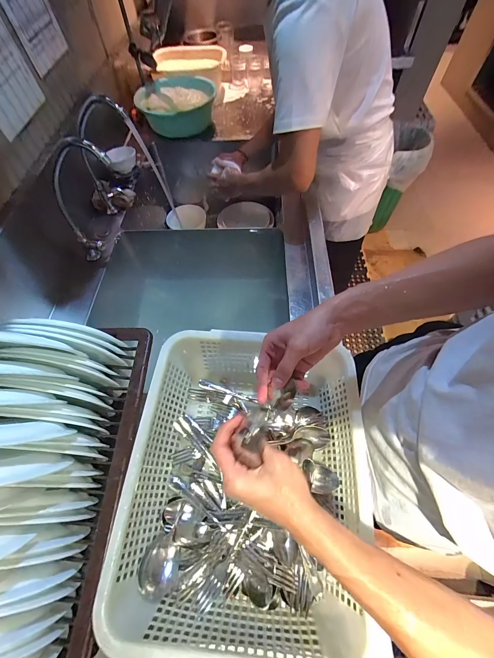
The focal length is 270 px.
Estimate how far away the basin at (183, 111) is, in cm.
108.7
